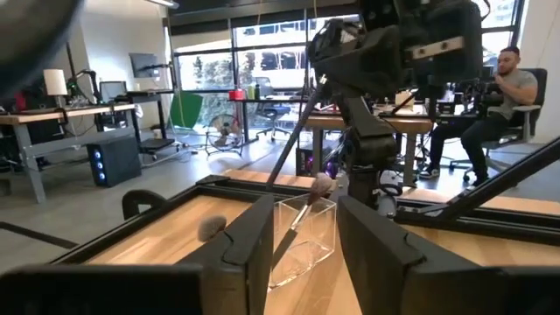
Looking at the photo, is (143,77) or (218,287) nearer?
(218,287)

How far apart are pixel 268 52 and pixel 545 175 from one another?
384.0 centimetres

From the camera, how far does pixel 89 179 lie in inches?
132.70

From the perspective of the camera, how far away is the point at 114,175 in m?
3.171

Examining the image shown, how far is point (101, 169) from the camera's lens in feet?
10.176

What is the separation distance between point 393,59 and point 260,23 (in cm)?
478.9

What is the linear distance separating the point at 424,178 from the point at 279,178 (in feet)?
8.480

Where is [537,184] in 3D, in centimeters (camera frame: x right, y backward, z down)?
(231.8, -254.2, 21.6)

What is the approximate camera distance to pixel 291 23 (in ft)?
14.316

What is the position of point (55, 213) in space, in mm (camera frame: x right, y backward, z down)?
(-2052, -2544, 479)

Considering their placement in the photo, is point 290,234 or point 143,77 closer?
point 290,234

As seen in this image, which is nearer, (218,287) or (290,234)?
(218,287)

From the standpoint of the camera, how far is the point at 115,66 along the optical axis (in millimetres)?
4106

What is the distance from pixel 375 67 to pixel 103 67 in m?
4.664

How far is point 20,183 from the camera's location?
122.66 inches

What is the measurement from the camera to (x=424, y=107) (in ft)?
6.190

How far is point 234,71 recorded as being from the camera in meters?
4.815
